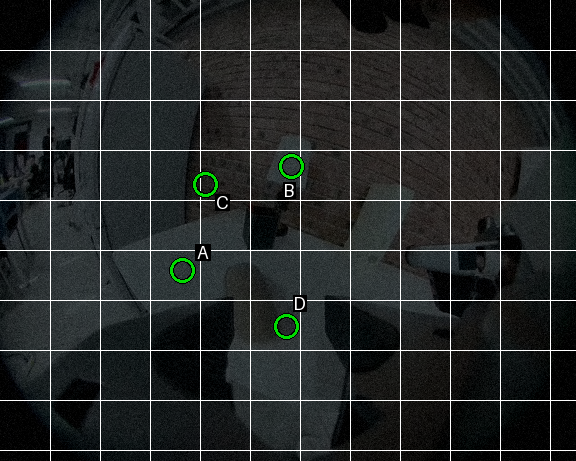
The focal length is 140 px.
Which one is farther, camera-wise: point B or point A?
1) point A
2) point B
2
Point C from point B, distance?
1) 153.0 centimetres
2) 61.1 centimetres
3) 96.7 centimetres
2
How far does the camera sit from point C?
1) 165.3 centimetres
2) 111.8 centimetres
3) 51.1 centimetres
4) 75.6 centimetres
4
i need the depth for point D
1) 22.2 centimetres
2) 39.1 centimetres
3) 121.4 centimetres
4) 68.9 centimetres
1
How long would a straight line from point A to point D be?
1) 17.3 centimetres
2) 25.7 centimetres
2
